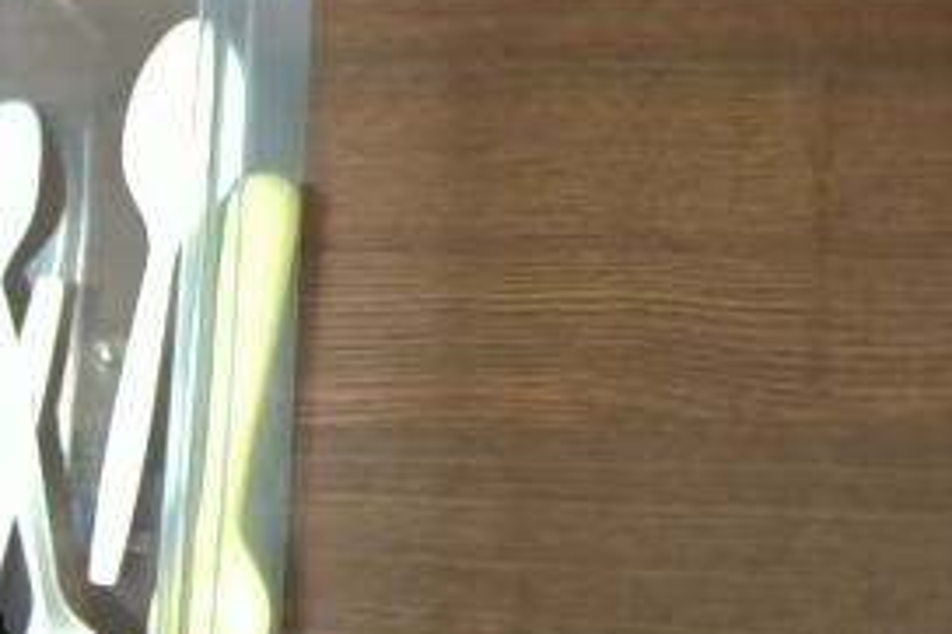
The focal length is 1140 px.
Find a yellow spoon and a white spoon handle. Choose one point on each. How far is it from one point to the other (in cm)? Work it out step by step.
Yellow spoon: at (229, 597), depth ≈ 31.6 cm
White spoon handle: at (120, 422), depth ≈ 34.1 cm
Difference across the image ≈ 5.9 cm
Depth difference = 34.1 − 31.6 = 2.5 cm
Distance = √(difference across the image² + depth difference²) = √(5.9² + 2.5²) = 6.4 cm
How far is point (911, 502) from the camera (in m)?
0.32
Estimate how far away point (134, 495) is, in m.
0.34
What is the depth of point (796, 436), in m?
0.33
